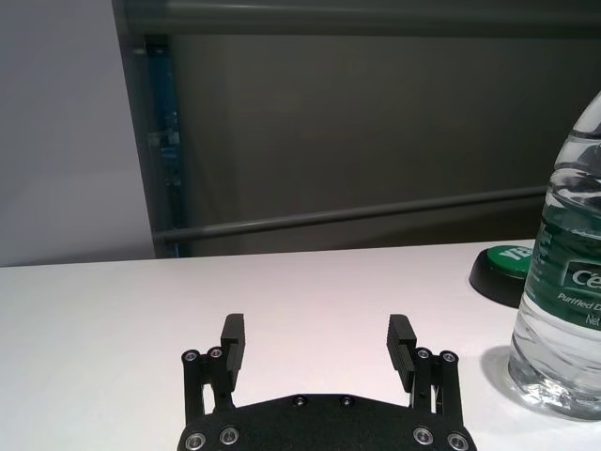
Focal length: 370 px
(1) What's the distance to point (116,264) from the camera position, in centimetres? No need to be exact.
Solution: 46cm.
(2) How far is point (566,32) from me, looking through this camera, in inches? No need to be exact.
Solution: 30in.
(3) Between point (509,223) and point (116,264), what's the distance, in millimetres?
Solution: 1014mm.
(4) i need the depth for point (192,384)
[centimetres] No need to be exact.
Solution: 13cm.
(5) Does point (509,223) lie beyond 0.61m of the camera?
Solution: Yes.
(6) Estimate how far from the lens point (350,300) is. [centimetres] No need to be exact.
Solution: 37cm.
